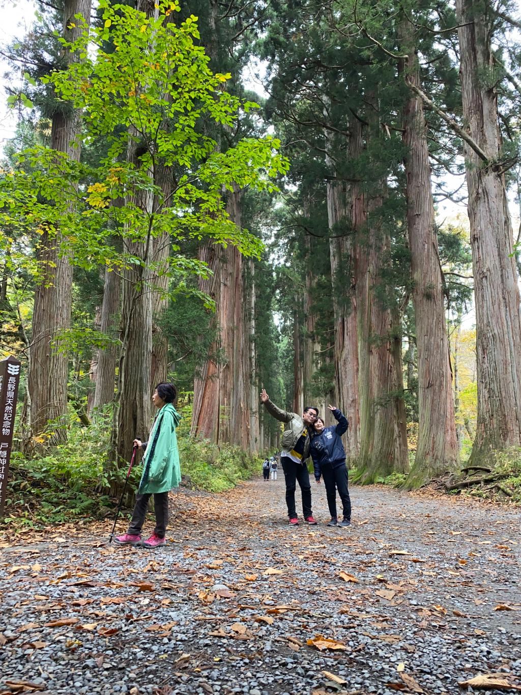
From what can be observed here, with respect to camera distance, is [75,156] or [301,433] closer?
[301,433]

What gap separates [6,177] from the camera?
5484 mm

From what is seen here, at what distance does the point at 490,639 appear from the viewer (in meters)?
2.76

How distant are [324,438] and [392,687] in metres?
4.76

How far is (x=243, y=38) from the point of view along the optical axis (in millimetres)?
18594

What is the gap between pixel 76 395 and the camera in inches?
590

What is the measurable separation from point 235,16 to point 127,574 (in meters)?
19.0

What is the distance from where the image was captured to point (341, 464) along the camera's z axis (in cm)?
682

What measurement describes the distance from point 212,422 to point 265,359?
803 inches

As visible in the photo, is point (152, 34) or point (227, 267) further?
point (227, 267)

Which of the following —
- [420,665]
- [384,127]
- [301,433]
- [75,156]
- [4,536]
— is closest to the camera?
[420,665]

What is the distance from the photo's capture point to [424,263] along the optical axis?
40.9 ft

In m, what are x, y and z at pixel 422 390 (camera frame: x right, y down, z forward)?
(4.31, 1.14, 12.05)

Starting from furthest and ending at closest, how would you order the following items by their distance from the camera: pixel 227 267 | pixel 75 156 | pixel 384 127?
1. pixel 227 267
2. pixel 384 127
3. pixel 75 156

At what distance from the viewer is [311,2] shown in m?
14.8

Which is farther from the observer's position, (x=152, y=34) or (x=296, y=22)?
(x=296, y=22)

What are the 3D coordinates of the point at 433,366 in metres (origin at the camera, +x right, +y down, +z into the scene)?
(4.53, 0.49, 11.85)

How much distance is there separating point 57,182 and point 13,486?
4188mm

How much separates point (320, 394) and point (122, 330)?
1807cm

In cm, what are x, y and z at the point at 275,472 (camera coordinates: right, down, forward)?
(81, 697, 2516)

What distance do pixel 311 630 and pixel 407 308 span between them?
19735 millimetres

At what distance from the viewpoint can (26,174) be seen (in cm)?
555

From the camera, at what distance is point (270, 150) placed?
579cm
